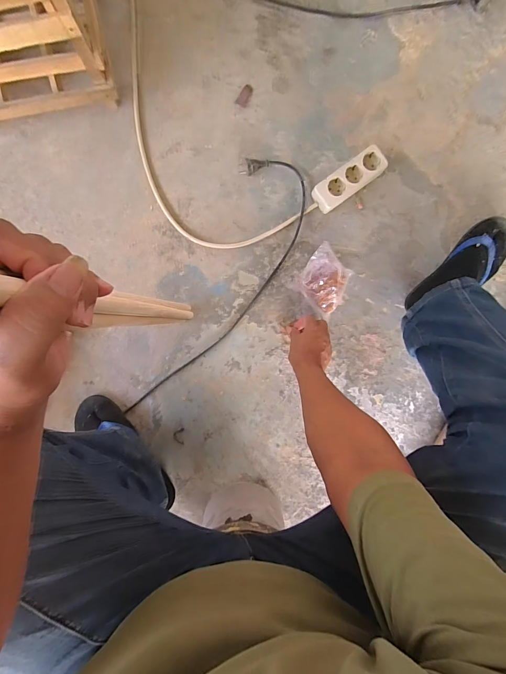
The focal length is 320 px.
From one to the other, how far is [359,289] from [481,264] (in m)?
0.243

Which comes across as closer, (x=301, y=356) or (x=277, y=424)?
(x=301, y=356)

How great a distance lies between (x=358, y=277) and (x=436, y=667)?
63.6cm

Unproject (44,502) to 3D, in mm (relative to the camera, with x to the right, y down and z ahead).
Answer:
(-203, 161, 312)

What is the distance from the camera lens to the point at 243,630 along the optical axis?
0.793 ft

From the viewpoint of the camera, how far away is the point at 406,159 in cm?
70.8

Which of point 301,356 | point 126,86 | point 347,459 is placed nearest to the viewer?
point 347,459

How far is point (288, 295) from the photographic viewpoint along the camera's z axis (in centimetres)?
72.6

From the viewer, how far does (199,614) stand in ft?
0.825

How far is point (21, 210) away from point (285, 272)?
57.5cm

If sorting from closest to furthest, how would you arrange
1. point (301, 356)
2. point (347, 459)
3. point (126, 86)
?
point (347, 459) < point (301, 356) < point (126, 86)

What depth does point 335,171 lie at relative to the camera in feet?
2.198

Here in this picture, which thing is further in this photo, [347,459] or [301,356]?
[301,356]

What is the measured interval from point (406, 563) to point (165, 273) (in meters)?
0.634

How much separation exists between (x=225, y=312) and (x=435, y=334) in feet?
1.337

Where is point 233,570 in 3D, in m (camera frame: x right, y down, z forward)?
(-0.019, 0.231, 0.317)

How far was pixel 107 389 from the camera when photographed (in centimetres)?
69.4

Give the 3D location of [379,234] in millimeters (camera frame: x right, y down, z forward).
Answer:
(284, -230, 719)

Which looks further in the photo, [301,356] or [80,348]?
[80,348]

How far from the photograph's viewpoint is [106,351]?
27.28 inches

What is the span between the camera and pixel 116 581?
0.330 m

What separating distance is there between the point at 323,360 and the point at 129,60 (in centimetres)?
73.7

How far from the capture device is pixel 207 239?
2.298 ft
